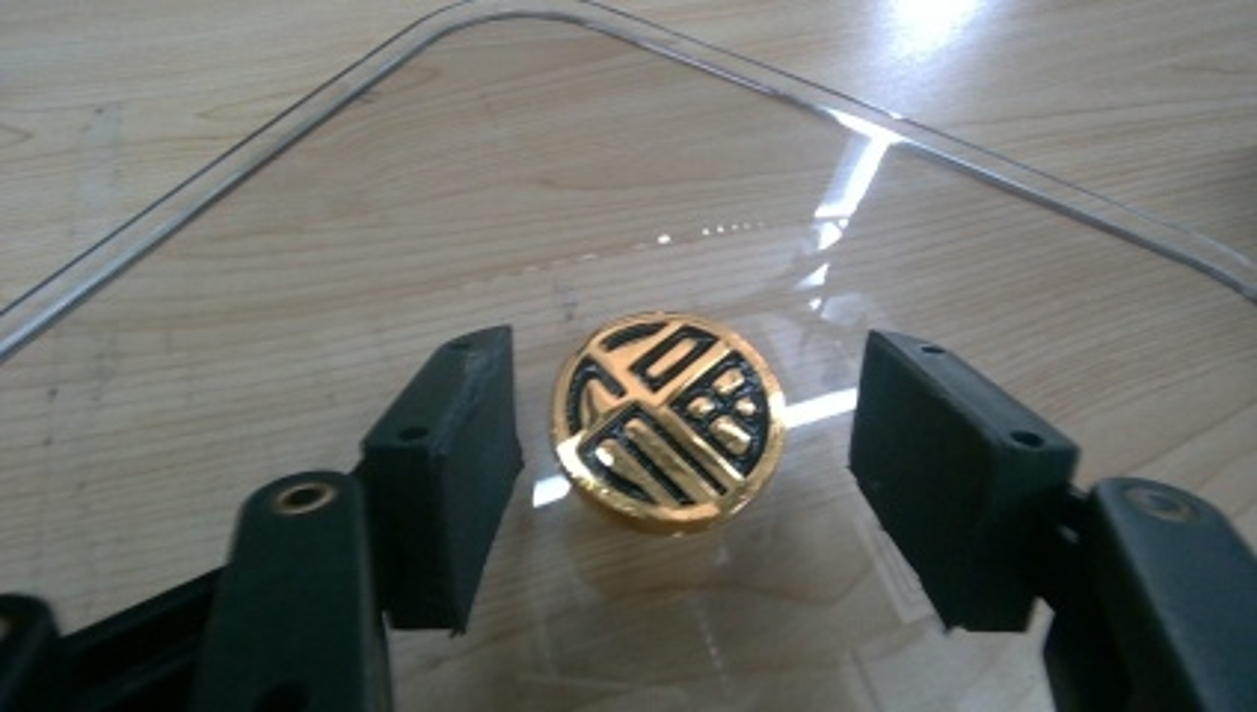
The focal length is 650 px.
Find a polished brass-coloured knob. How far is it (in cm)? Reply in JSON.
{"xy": [668, 401], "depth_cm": 9.0}
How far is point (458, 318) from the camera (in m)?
0.14
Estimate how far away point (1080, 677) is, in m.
0.06
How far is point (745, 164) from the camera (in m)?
0.17
